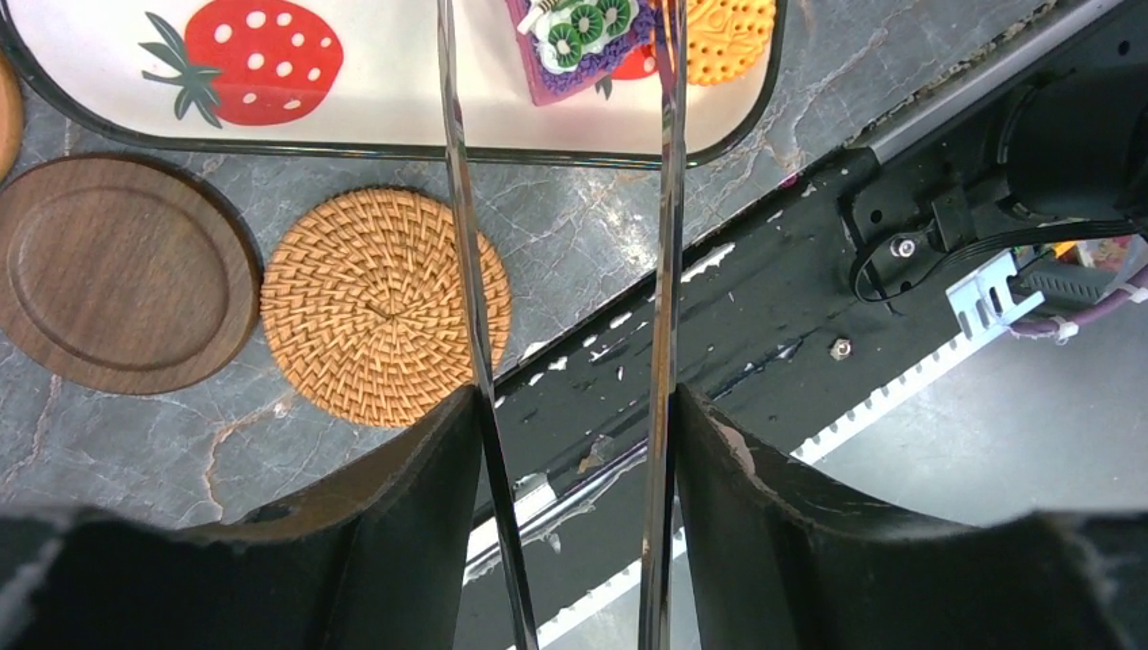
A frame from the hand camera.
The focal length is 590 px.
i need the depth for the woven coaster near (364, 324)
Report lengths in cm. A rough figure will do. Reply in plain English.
The range from the camera to the woven coaster near (364, 324) is 23 cm.
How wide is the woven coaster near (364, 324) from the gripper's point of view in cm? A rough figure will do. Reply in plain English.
Side to side, the width of the woven coaster near (364, 324) is about 8 cm.
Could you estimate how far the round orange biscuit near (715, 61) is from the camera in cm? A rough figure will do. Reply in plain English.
The distance between the lens and the round orange biscuit near (715, 61) is 22 cm.
